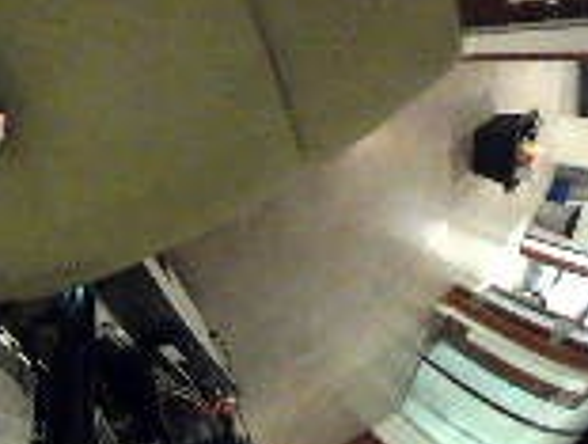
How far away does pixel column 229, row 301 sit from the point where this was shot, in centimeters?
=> 122.3 cm.
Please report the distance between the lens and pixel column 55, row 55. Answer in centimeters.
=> 20.5 cm.
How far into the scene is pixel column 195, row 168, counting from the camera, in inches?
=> 14.6 in.
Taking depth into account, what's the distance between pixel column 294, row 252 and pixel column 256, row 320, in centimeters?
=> 37.4 cm.
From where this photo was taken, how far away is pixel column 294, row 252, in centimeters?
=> 126.4 cm.
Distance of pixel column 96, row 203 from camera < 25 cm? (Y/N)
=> N.
